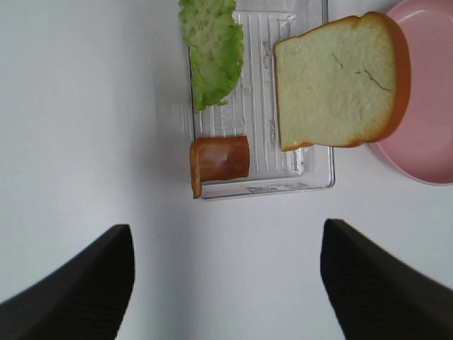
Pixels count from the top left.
If the goal is to move the gripper toward the slice located at x=343, y=72, is the correct sideways direction left or right? right
quick one: does the slice located at x=343, y=72 move right or left to get to the plate located at x=419, y=149? right
gripper close to the tray located at x=270, y=21: should it move right or left to back off? left
